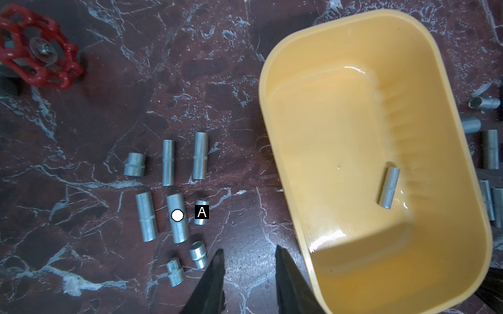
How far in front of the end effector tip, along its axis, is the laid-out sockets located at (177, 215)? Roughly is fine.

8 cm or so.

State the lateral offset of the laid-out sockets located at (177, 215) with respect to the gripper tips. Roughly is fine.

About 8 cm to the left.

